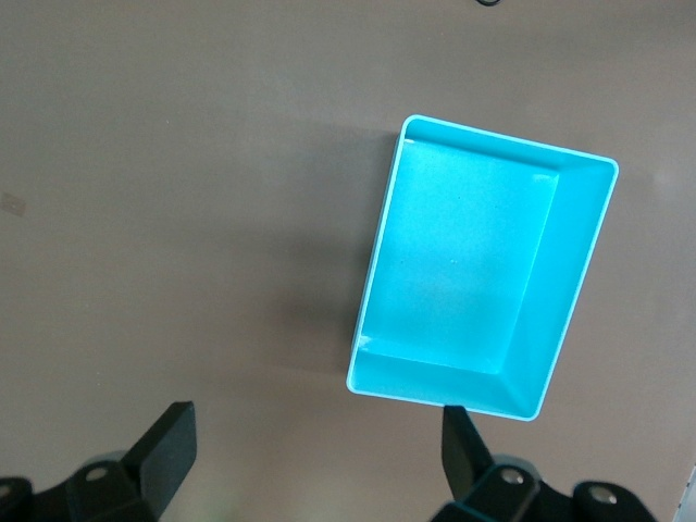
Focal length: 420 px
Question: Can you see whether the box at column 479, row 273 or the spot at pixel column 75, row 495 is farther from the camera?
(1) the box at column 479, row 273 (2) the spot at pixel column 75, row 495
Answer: 1

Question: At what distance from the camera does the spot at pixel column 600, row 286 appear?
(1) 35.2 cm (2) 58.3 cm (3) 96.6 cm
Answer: 2

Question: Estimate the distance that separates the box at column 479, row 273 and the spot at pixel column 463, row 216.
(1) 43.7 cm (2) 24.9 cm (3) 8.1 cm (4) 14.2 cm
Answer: 3

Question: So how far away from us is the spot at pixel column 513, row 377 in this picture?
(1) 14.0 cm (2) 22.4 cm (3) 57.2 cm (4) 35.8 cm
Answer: 3

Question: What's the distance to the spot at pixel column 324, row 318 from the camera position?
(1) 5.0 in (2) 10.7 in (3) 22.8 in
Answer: 3

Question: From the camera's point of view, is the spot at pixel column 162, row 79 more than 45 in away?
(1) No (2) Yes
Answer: 1

